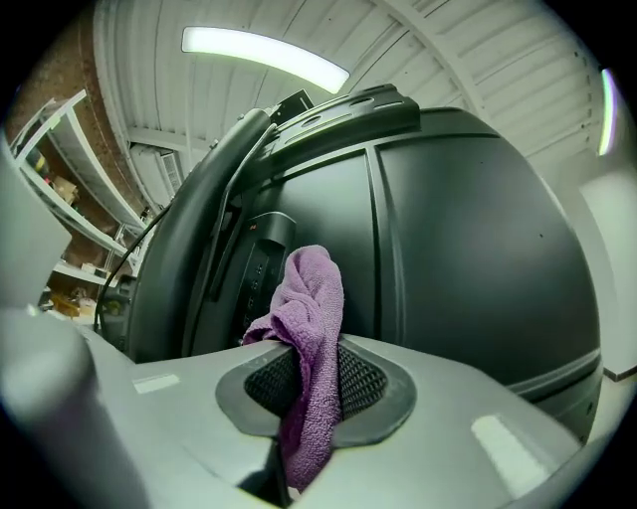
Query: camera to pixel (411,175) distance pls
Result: About 6.0 in.
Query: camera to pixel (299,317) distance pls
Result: About 3.5 in.
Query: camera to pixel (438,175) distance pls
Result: About 5.4 in.
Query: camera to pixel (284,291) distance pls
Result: About 4.3 in.
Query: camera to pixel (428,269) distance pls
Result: About 4.3 in.
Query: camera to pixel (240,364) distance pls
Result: About 2.4 in.
